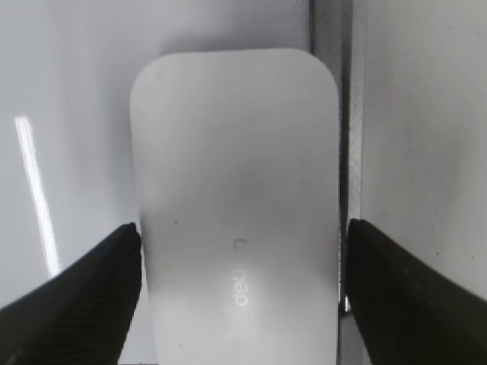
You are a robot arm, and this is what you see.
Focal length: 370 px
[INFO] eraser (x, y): (x=237, y=198)
